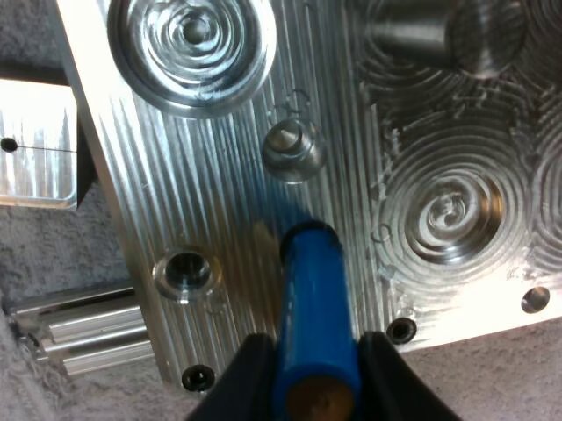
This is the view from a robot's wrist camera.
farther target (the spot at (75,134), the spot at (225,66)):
spot at (75,134)
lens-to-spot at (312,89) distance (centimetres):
13.9
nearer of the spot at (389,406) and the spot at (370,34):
spot at (389,406)
